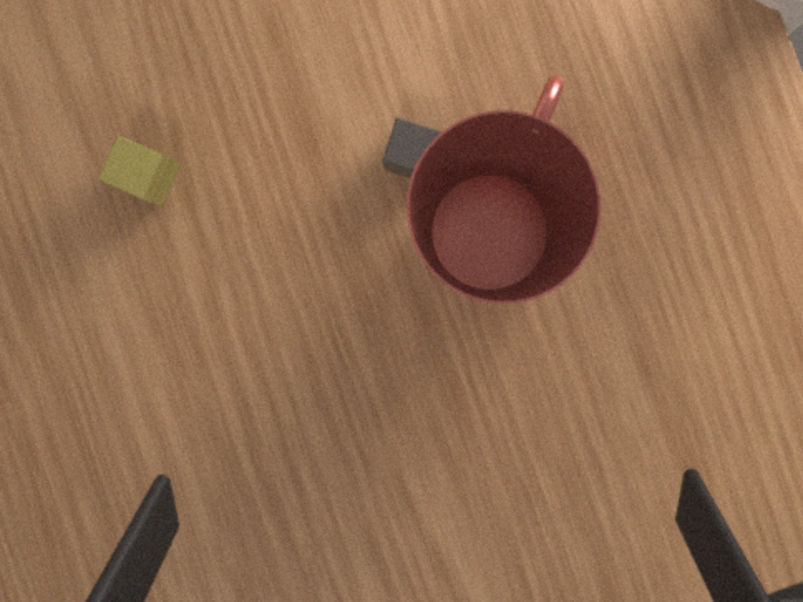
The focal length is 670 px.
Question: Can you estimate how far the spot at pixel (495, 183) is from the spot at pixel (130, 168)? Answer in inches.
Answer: 9.2

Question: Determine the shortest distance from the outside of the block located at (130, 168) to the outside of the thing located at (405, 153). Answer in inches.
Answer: 5.5

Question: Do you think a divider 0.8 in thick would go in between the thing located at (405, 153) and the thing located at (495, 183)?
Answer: no

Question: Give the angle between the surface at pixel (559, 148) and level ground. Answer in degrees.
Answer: 89

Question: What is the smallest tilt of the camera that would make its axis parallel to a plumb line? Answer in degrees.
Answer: 4

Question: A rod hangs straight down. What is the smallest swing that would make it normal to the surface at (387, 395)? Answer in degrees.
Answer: 0

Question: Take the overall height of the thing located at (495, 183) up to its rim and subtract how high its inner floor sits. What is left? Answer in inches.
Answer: 4.6

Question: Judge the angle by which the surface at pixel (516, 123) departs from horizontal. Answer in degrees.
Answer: 89

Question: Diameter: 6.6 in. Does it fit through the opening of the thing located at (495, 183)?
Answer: no

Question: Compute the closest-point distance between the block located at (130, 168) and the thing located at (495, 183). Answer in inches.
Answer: 6.7

